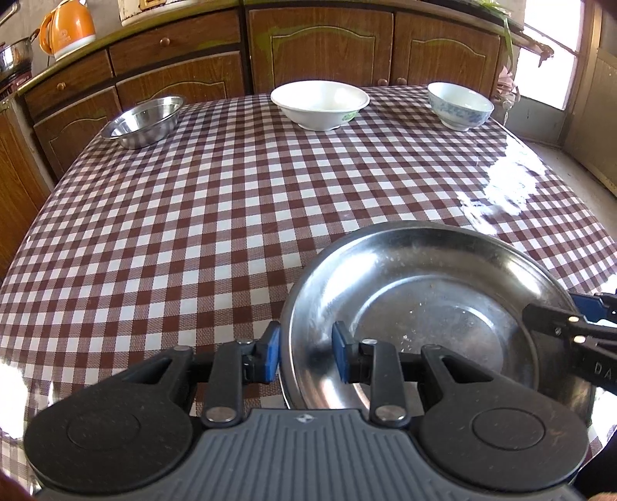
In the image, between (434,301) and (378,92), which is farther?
(378,92)

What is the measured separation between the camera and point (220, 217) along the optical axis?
293mm

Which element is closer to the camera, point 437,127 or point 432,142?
point 432,142

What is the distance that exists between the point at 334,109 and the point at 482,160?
0.862 ft

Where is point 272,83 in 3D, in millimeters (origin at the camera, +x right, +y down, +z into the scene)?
(-89, -479, 657)

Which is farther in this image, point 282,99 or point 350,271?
point 282,99

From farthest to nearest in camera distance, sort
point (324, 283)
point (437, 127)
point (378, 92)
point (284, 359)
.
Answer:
point (378, 92) → point (437, 127) → point (324, 283) → point (284, 359)

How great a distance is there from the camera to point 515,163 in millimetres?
369

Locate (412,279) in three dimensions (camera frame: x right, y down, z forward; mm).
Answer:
(78, 13, 200)

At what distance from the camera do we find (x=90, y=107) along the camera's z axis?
578 millimetres

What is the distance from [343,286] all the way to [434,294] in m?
0.070

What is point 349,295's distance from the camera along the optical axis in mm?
185

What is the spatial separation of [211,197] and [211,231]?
56 millimetres

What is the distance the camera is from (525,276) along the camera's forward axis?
6.95 inches

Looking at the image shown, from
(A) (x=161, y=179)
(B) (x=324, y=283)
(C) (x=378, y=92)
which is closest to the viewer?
(B) (x=324, y=283)

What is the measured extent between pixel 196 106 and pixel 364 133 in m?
0.402

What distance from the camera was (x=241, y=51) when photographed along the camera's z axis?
1.962ft

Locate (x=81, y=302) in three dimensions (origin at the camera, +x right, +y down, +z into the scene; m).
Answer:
(-0.227, 0.041, 0.222)

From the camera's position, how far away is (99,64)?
496 mm

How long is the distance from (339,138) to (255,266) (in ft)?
0.841

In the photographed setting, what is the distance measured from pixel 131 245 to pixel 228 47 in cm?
62.1

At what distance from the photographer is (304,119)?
0.379m

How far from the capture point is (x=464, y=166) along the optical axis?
357 millimetres
